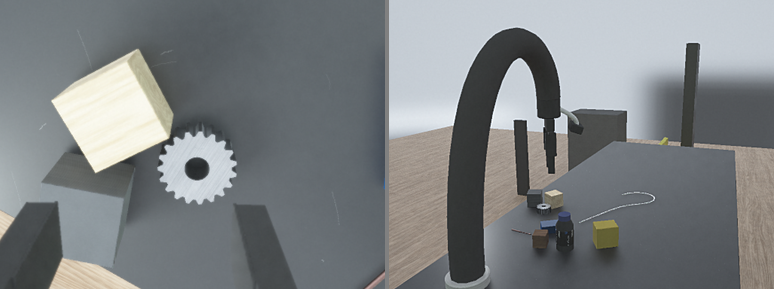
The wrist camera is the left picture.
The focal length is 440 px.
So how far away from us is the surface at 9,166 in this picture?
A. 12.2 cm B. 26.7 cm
B.
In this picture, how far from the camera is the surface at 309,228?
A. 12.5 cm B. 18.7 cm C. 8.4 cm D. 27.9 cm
D.
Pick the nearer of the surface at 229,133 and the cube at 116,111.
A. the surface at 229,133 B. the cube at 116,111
B.
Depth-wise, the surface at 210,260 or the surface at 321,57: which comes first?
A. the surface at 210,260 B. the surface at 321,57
B.
